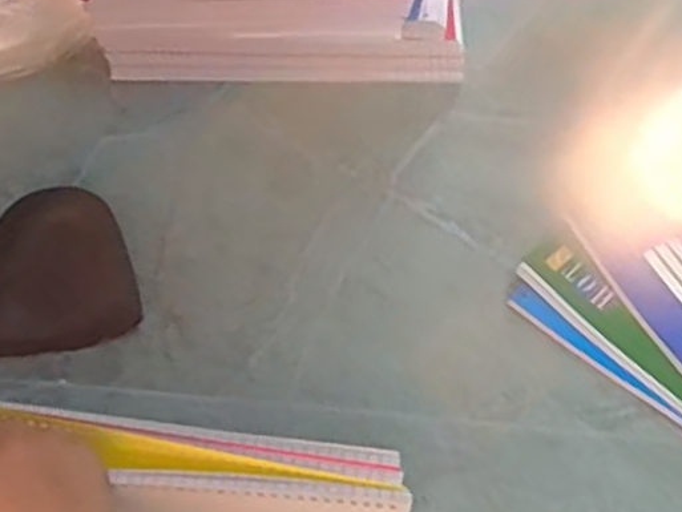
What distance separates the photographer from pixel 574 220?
21.46 inches

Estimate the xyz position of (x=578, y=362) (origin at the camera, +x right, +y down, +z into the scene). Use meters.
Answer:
(0.137, 0.061, 0.510)

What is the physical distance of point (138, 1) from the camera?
55.3 centimetres

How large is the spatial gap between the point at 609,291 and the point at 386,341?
0.135 m

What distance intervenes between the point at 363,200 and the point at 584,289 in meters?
0.150

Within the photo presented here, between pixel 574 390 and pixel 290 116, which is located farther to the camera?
pixel 290 116

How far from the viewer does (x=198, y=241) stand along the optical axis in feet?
1.821

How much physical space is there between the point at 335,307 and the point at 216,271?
0.259 ft

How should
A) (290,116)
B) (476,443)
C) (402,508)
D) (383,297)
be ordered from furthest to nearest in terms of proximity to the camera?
(290,116) → (383,297) → (476,443) → (402,508)

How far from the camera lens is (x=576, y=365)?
0.509 metres

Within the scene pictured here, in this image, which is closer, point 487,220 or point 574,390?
point 574,390

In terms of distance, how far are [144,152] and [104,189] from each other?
0.041 m

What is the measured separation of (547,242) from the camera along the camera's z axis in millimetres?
539

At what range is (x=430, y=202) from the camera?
0.571 metres

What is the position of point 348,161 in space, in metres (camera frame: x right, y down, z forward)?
(0.005, -0.064, 0.591)

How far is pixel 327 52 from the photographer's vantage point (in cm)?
59.9

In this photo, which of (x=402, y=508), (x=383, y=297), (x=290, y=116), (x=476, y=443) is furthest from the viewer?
(x=290, y=116)

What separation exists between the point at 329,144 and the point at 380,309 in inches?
5.16

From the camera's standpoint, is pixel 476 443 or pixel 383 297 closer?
pixel 476 443

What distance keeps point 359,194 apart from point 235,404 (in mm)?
165

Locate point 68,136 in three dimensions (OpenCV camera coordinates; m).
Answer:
(-0.192, -0.084, 0.605)

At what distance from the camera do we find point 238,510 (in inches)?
16.68

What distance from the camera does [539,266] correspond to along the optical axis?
529 millimetres
